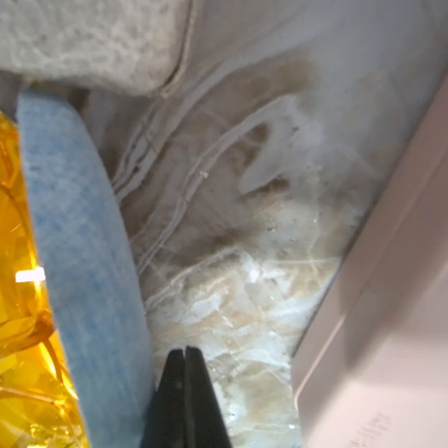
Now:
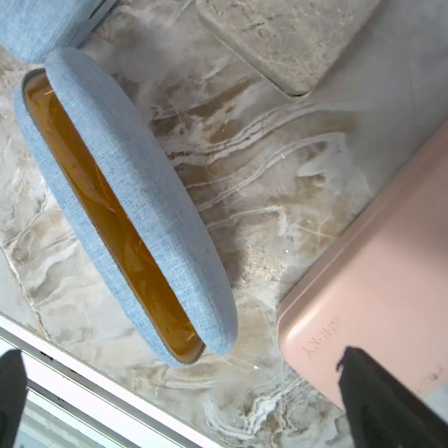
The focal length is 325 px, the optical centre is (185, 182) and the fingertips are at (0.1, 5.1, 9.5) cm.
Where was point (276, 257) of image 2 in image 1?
[260, 309]
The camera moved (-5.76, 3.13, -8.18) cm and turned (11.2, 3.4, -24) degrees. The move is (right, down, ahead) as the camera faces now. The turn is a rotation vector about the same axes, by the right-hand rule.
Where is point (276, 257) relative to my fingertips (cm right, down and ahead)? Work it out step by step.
Match in image 1: (260, 309)
Lens distortion: small
With the camera's turn undone = (260, 309) rotated by (-11.2, -3.4, 24) degrees = (170, 405)
Disparity in y = 405 − 257 = 148 px
Pixels from centre = 405 − 182 = 223 px
Depth = (focal length × move down − pixels from centre × move ahead) ÷ disparity = (325 × 3.13 − 223 × (-8.18)) ÷ 148 = (1017.25 − (-1824.14)) ÷ 148 = 2841.39 ÷ 148 = 19.2 cm
Right of the camera ≈ 5.4 cm
Down from the camera ≈ 4.2 cm
From the fingertips = (right, down, depth) − fingertips = (5.4, 4.2, 19.2) − (0.1, 5.1, 9.5) = (5.3, -0.9, 9.7) cm
Is that point where the fingertips would close? no
